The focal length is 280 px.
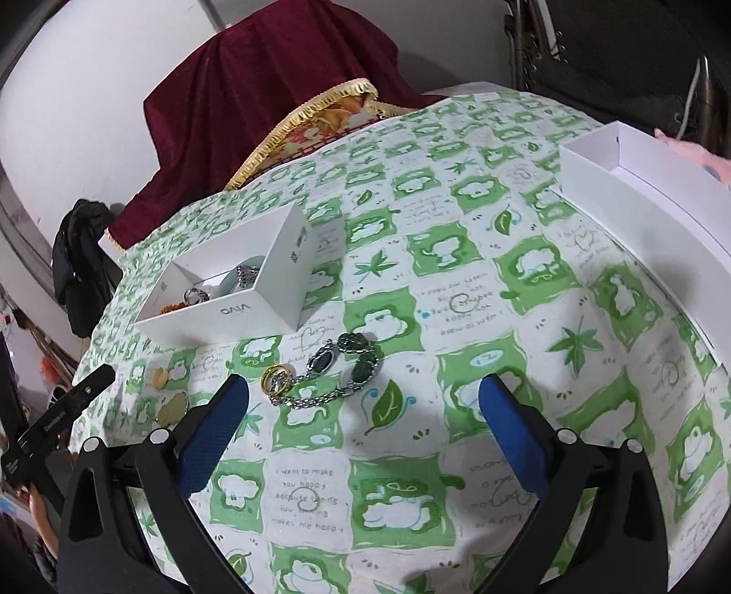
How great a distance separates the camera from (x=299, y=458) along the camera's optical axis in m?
0.123

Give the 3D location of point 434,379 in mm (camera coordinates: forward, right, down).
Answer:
(125, 33, 38)

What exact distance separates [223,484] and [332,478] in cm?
7.5

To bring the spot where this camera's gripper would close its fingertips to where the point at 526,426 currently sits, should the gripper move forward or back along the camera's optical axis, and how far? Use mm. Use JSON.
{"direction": "back", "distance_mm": 61}

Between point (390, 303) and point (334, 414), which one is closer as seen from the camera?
point (334, 414)

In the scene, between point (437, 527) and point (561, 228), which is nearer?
point (437, 527)

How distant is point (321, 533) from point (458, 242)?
0.181m

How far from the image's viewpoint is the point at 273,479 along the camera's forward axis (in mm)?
119

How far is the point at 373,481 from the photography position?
0.341 ft

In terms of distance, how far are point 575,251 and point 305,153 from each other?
47.1cm

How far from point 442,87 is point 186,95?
0.629 metres

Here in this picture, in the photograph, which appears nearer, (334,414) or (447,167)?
(334,414)

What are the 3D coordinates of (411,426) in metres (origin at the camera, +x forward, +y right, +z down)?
(0.115, 0.021, 0.057)

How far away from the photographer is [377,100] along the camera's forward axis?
38.3 cm

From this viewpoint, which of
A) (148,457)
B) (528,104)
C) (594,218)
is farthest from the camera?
(528,104)

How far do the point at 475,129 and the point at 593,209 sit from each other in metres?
0.212

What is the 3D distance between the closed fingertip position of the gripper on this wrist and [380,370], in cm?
1.3

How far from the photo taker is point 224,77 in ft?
1.048

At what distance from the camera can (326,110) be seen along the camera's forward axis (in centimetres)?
40.1

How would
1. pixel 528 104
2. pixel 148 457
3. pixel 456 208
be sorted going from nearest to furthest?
1. pixel 148 457
2. pixel 456 208
3. pixel 528 104

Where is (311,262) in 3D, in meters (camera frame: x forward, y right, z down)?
(0.216, -0.040, -0.029)

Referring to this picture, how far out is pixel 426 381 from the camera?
0.126m

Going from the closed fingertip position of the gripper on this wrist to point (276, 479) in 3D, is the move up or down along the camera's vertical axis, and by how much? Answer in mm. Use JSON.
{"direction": "down", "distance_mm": 57}

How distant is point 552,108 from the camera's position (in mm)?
264

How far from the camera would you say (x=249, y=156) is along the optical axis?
435 mm

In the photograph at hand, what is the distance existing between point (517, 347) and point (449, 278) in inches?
2.29

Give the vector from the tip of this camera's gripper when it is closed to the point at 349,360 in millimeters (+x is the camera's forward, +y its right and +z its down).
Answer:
(22, -8, -3)
